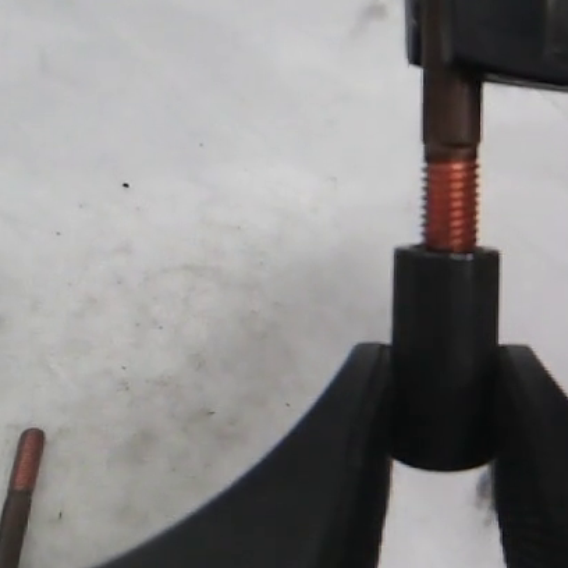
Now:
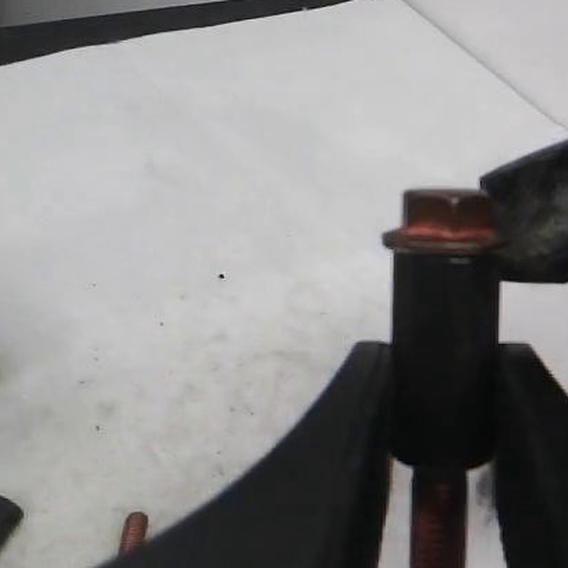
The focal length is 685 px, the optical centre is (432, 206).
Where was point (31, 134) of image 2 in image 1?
out of view
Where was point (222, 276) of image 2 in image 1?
[126, 185]
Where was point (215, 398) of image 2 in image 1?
[118, 312]
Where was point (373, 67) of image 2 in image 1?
out of view
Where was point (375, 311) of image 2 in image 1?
[293, 227]
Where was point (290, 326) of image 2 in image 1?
[202, 240]
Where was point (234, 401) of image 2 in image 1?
[140, 315]
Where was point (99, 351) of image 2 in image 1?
out of view
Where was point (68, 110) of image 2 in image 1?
out of view
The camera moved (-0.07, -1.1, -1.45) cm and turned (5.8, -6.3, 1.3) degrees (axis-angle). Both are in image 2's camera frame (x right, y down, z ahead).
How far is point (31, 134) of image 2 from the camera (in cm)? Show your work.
Match in image 1: out of view, so can't triangulate
Estimated depth ≈ 44.4 cm
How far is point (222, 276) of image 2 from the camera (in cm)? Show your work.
Match in image 1: (126, 185)
Lens distortion: small
Corrected for the turn = (126, 185) rotated by (-5.8, 6.3, -1.3) degrees = (212, 260)
Disparity in y = 260 - 276 = -16 px
Pixels from centre = 260 - 206 = 54 px
Depth = (focal length · move down - pixels from centre · move ahead) / disparity = (685 · (-1.1) - 54 · (-1.45)) / (-16) = (-753.5 - (-78.3)) / (-16) = -675.2 / (-16) = 42.2 cm
